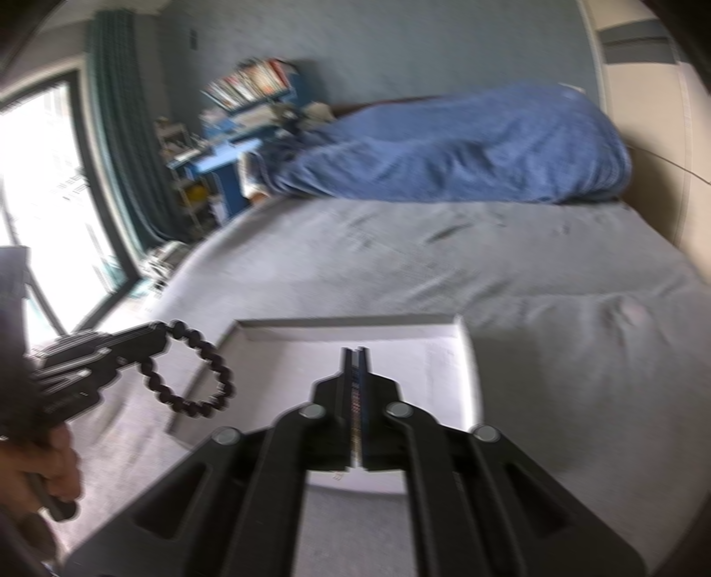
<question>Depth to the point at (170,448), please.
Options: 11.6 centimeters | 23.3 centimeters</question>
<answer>23.3 centimeters</answer>
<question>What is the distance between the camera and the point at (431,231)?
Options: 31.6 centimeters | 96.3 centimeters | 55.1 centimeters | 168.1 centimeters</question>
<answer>55.1 centimeters</answer>
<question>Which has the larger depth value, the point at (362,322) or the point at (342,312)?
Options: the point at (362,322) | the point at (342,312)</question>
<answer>the point at (342,312)</answer>
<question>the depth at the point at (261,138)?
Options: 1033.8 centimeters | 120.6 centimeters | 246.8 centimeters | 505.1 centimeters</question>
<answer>120.6 centimeters</answer>
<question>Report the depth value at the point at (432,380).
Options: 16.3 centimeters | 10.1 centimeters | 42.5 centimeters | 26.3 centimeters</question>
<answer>26.3 centimeters</answer>
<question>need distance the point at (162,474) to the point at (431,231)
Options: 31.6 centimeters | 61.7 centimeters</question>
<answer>61.7 centimeters</answer>
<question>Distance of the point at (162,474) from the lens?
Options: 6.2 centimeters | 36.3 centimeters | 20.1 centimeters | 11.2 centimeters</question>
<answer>20.1 centimeters</answer>
